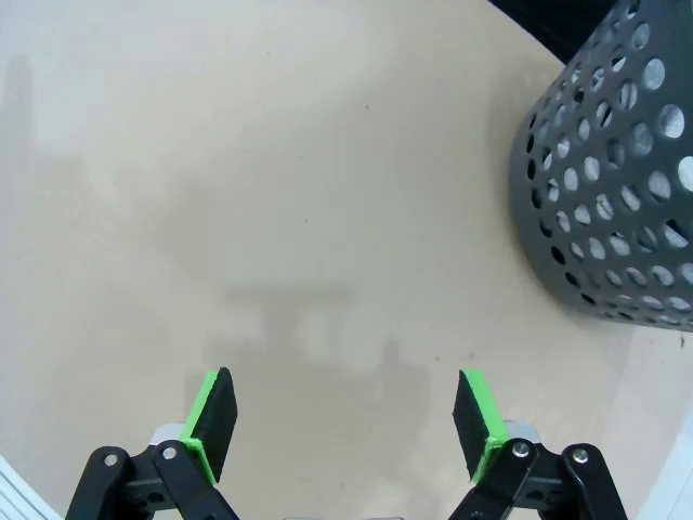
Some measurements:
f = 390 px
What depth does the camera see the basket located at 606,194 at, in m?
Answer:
0.165
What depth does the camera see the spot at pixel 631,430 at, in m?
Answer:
0.282
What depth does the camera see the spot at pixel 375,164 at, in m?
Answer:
0.263
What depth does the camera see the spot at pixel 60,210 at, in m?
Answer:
0.219
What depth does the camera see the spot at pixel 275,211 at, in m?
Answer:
0.246
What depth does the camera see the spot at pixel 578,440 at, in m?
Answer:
0.269
